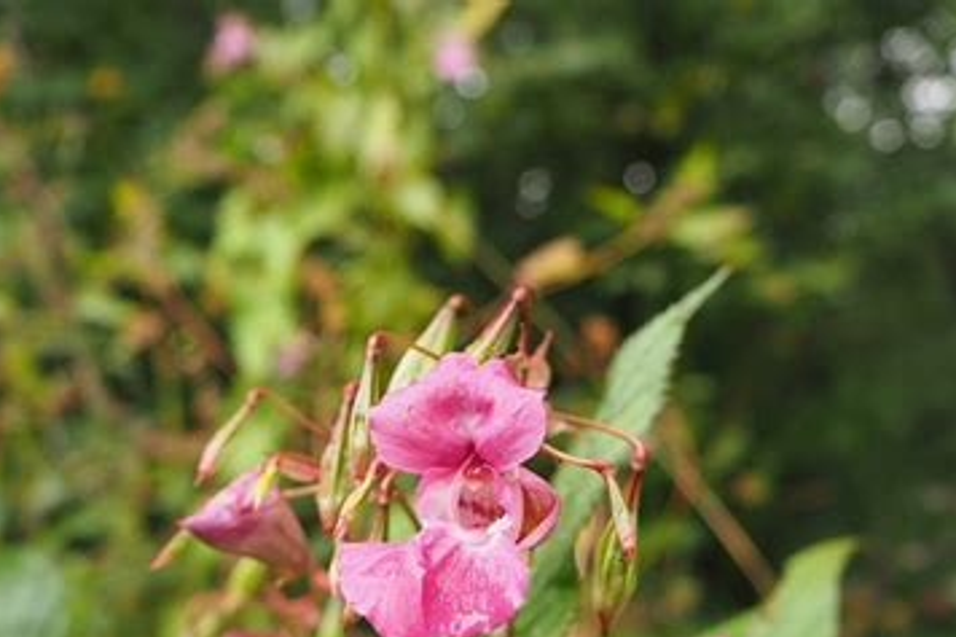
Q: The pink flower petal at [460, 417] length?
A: 2.0 centimeters
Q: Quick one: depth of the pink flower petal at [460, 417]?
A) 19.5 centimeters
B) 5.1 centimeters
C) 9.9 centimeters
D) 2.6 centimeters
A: A) 19.5 centimeters
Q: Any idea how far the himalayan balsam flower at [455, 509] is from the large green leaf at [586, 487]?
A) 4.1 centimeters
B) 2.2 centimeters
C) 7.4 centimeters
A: A) 4.1 centimeters
